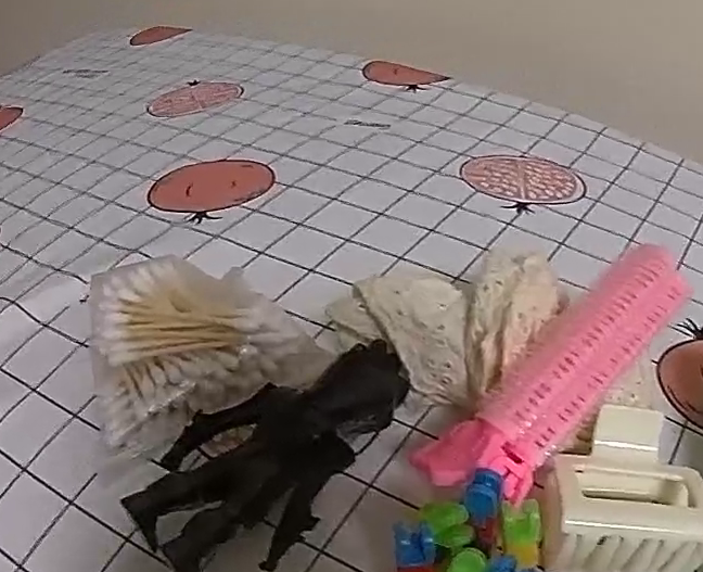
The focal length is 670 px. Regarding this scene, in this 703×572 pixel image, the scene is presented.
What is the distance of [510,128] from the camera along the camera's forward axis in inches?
17.25

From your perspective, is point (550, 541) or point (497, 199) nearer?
point (550, 541)

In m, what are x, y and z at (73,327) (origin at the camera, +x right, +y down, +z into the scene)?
(-0.126, 0.010, 0.285)

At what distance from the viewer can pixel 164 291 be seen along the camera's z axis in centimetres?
25.0

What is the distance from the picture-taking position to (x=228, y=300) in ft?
0.804

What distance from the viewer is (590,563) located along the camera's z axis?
17.4 centimetres

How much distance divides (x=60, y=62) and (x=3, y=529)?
55.1 centimetres

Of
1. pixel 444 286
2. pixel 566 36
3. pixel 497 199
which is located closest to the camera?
pixel 444 286

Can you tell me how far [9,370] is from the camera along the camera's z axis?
0.266m

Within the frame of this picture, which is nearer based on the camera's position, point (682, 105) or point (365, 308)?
point (365, 308)

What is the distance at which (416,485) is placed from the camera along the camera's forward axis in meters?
0.212

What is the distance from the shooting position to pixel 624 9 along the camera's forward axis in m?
0.457

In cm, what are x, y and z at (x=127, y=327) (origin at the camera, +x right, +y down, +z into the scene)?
(-8.4, 1.0, 24.0)

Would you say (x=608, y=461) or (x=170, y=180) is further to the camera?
(x=170, y=180)

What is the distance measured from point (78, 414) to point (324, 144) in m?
0.231

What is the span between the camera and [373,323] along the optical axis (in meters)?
0.228

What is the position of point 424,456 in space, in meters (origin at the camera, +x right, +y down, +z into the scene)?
(0.021, 0.050, 0.189)

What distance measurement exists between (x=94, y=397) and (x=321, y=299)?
0.104 metres

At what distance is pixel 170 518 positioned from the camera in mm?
204

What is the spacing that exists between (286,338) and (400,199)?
0.147 meters

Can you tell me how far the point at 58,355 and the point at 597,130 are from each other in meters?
0.361

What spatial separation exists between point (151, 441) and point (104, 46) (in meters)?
0.552

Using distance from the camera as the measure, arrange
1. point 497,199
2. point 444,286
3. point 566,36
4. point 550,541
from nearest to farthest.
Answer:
point 550,541 < point 444,286 < point 497,199 < point 566,36
